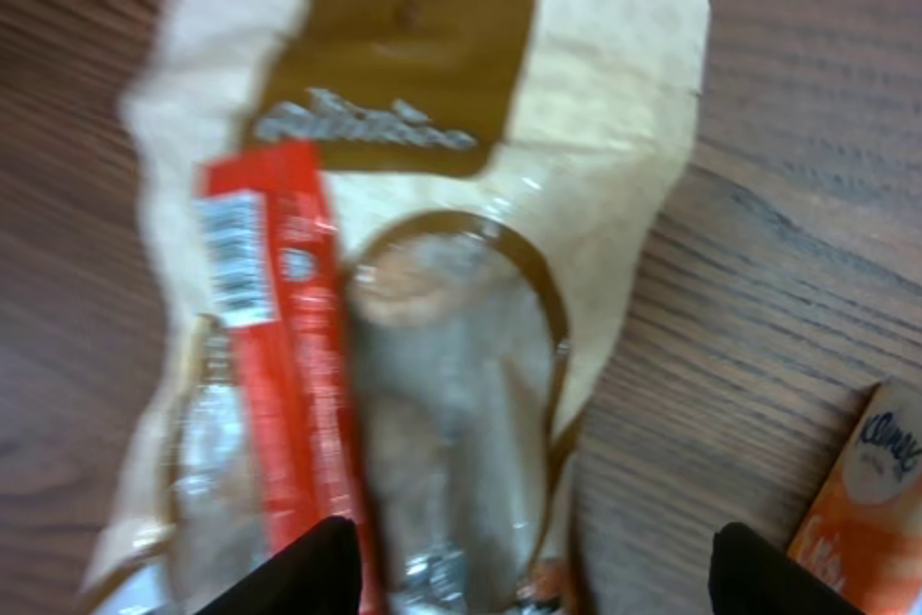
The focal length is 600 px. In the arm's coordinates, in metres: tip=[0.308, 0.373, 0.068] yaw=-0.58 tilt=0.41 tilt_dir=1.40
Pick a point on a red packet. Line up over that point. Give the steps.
Red packet: at (269, 223)
Where the gripper would land: (585, 443)
Error right in the picture: about -0.073 m
Error up in the picture: about 0.057 m
Picture right, in the arm's axes = (cos(yaw), sin(yaw)) = (cos(-0.58), sin(-0.58)) = (0.836, -0.548)
Picture up, in the arm's axes = (-sin(yaw), cos(yaw)) = (0.548, 0.836)
Move = error right * picture right + error up * picture up = -0.073 * (0.836, -0.548) + 0.057 * (0.548, 0.836) = (-0.030, 0.088) m
Target = tip + move = (0.308, 0.373) + (-0.030, 0.088) = (0.278, 0.461) m
Distance to move = sqrt((-0.030)^2 + 0.088^2) = 0.093 m
Lined up before the move (within 0.02 m)? 0.093 >= 0.02, so no
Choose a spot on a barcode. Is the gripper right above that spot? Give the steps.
Barcode: at (232, 212)
Where the gripper would land: (585, 443)
Error right in the picture: about -0.084 m
Error up in the picture: about 0.060 m
Picture right, in the arm's axes = (cos(yaw), sin(yaw)) = (cos(-0.58), sin(-0.58)) = (0.836, -0.548)
Picture up, in the arm's axes = (-sin(yaw), cos(yaw)) = (0.548, 0.836)
Move = error right * picture right + error up * picture up = -0.084 * (0.836, -0.548) + 0.060 * (0.548, 0.836) = (-0.037, 0.096) m
Target = tip + move = (0.308, 0.373) + (-0.037, 0.096) = (0.271, 0.469) m
Distance to move = sqrt((-0.037)^2 + 0.096^2) = 0.103 m
Lined up (within 0.02 m)? 0.103 >= 0.02, so no
